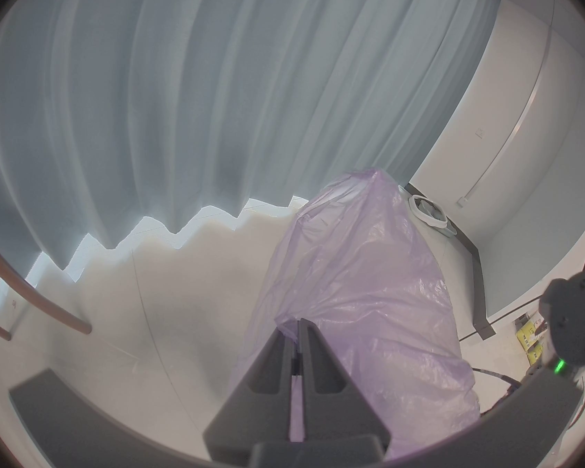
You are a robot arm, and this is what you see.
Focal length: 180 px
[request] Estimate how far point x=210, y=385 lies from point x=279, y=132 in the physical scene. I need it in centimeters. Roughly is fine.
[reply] They're about 72 centimeters apart.
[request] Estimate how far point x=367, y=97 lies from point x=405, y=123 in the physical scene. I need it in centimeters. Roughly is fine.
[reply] They're about 54 centimeters apart.
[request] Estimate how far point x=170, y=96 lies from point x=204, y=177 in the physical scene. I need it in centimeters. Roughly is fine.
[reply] They're about 29 centimeters apart.
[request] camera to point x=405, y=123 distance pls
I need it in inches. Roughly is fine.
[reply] Estimated at 34 inches.
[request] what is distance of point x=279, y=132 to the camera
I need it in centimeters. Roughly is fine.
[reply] Its depth is about 54 centimeters.
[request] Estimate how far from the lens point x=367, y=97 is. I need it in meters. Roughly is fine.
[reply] Close to 0.54 meters.
